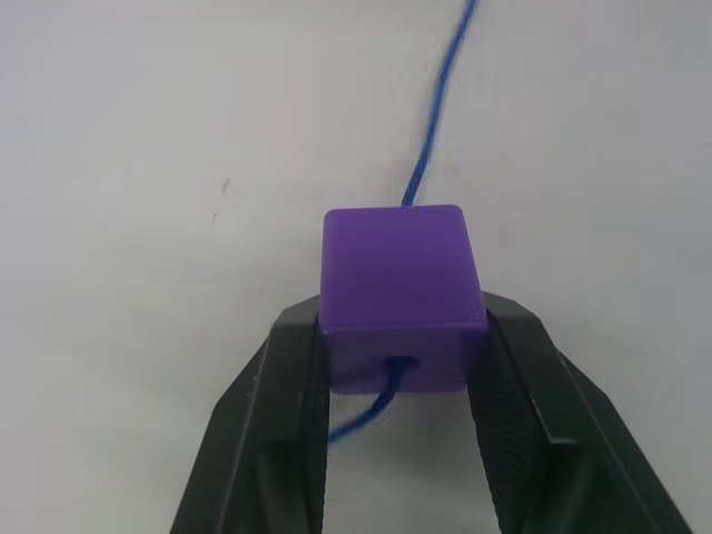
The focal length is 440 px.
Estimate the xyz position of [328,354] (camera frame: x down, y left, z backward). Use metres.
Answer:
(0.016, 0.005, -0.080)

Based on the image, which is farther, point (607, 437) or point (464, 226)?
point (464, 226)

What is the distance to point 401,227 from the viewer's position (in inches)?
3.46

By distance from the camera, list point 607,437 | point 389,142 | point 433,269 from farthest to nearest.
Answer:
point 389,142 → point 433,269 → point 607,437

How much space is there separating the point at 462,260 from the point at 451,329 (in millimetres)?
15

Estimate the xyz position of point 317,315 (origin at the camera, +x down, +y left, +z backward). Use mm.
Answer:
(9, 7, -79)

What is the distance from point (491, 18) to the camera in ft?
0.460

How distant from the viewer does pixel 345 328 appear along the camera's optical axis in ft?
0.243

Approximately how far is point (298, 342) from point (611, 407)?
0.157 ft

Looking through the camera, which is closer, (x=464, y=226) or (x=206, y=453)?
(x=206, y=453)

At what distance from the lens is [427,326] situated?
7.3cm

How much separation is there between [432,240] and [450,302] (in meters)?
0.014

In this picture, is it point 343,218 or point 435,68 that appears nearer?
point 343,218

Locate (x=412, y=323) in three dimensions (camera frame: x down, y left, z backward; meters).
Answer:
(0.010, -0.009, -0.074)

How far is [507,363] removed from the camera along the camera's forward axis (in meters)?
0.066

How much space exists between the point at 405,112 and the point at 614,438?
0.100 m

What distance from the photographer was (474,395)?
8.4 centimetres

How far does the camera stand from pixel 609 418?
62mm

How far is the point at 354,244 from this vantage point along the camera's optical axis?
8.6cm

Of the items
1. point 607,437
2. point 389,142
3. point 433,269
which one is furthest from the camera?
point 389,142

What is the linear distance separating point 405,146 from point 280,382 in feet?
0.274

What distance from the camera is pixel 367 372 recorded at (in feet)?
0.282

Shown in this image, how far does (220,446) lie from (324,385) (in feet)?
0.070
